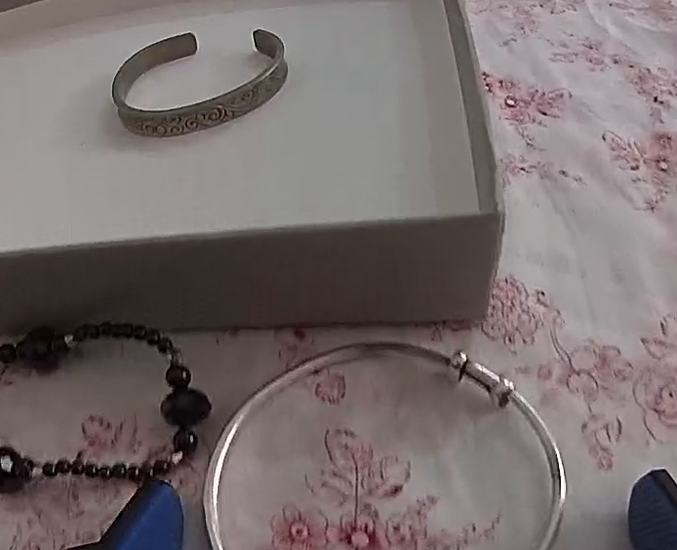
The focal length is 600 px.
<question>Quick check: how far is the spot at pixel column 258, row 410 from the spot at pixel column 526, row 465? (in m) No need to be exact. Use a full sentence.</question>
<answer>Between the spot at pixel column 258, row 410 and the spot at pixel column 526, row 465, the distance is 0.06 m.</answer>
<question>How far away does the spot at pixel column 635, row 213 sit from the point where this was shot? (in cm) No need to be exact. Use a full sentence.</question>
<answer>From the lens, the spot at pixel column 635, row 213 is about 16 cm away.</answer>
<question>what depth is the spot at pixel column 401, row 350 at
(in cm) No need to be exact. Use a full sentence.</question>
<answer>The spot at pixel column 401, row 350 has a depth from the camera of 14 cm.</answer>
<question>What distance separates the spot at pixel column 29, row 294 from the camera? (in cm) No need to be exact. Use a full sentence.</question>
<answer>The range from the camera to the spot at pixel column 29, row 294 is 13 cm.</answer>
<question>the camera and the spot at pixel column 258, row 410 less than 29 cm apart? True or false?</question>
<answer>true</answer>
